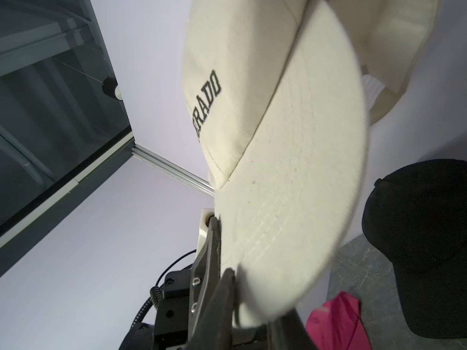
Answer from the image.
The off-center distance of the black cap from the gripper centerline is 258 millimeters right.
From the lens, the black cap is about 276 millimeters away.
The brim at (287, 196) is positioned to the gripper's right.
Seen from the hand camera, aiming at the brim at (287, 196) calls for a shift up.
